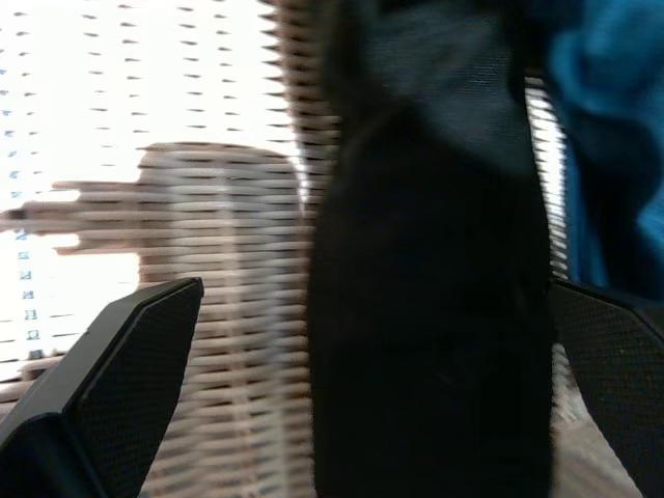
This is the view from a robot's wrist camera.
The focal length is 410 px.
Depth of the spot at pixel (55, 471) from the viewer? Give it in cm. 5.7
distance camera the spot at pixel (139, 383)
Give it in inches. 3.0
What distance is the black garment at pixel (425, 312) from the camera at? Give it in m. 0.160
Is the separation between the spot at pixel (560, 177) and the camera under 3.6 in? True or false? false
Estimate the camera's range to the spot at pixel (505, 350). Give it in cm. 17.3
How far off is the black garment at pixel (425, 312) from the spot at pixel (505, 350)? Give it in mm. 44
